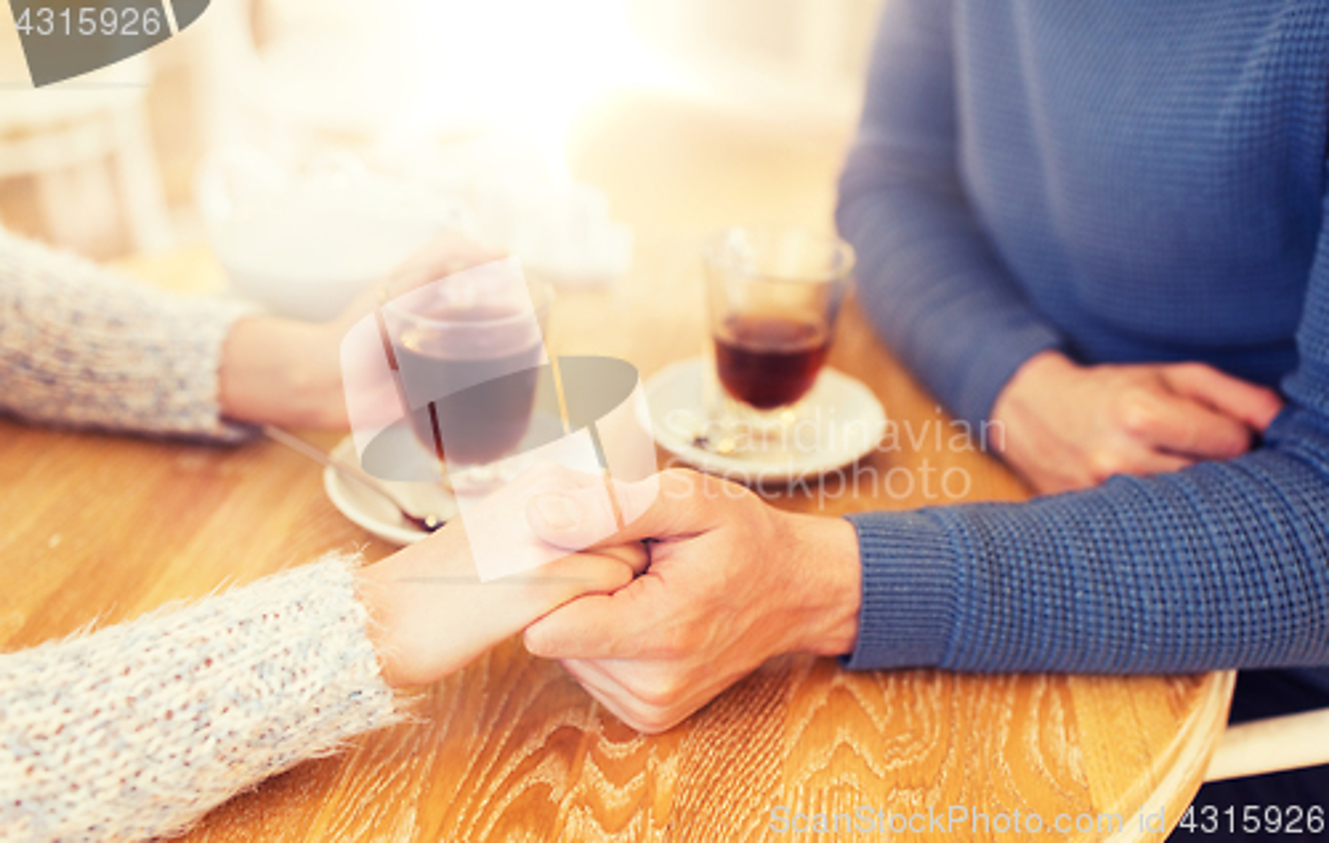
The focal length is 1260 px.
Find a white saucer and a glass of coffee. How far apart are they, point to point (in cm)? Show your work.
White saucer: at (812, 453), depth ~ 70.0 cm
Glass of coffee: at (469, 365), depth ~ 62.8 cm
Gap in the image plane ~ 18.5 cm
Depth gap = 70.0 - 62.8 = 7.2 cm
Straight-line distance = sqrt(gap in the image plane**2 + depth gap**2) = sqrt(18.5**2 + 7.2**2) = 19.9 cm
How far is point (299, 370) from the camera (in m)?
0.712
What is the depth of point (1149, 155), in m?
0.700
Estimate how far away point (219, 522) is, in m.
0.625
